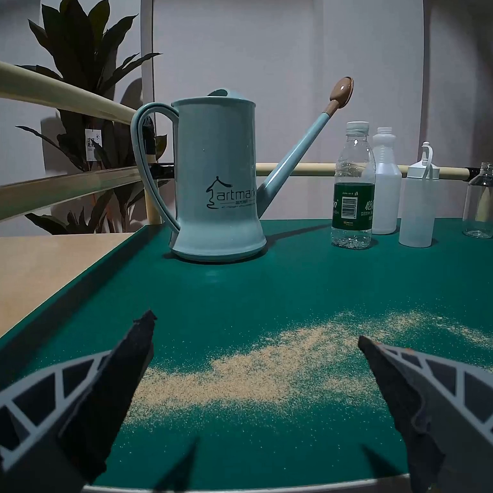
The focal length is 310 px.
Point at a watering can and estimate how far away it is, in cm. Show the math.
Location: (221, 203)
Edge pixels: (241, 96), (255, 253)
Size in the image = sqrt((255 - 241)^2 + (253 - 96)^2) = 158 px
Actual size ≈ 19.9 cm
Distance = focal length * actual size / size in the image = 310 * 19.9 / 158 = 39.0 cm
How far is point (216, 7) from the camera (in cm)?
136.6
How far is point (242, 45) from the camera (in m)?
1.431
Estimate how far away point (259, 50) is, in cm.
144.3
